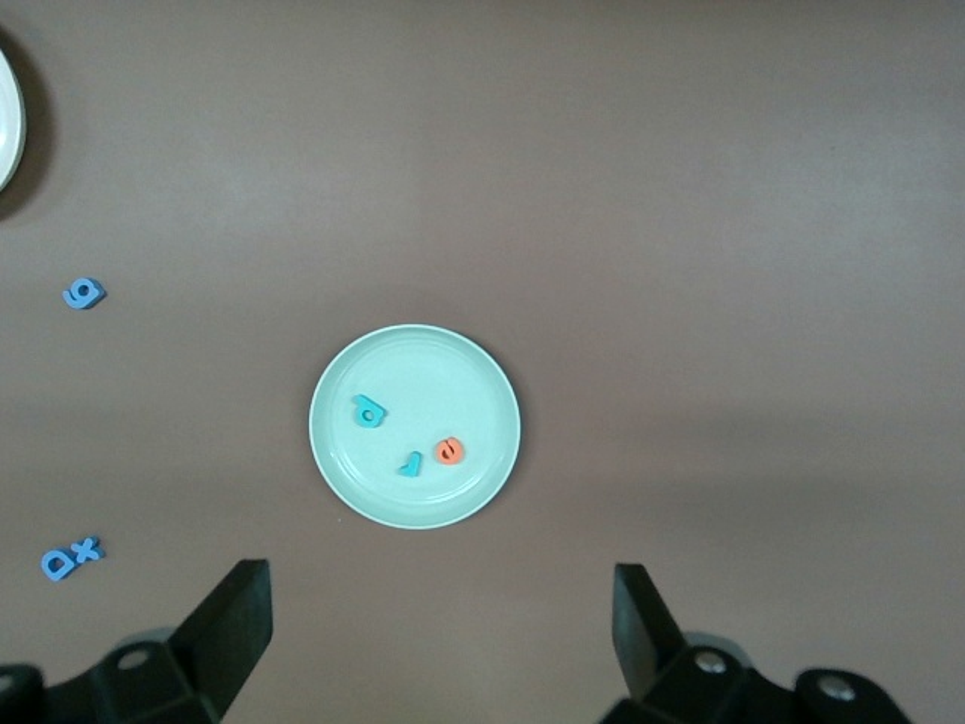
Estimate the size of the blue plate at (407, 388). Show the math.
Physical size ≈ 19.7 cm
Edge pixels: (340, 352), (487, 500)
Size in the image = √((487 - 340)² + (500 - 352)²) = 209 px
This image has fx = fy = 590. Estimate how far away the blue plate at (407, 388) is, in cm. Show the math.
Depth = focal length · physical size / size in the image = 590 · 19.7 / 209 = 55.6 cm
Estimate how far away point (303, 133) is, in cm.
53.6
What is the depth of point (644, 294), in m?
0.550
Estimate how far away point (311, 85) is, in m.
0.530
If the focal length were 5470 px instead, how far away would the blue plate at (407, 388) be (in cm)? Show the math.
Depth = focal length · physical size / size in the image = 5470 · 19.7 / 209 = 515.6 cm
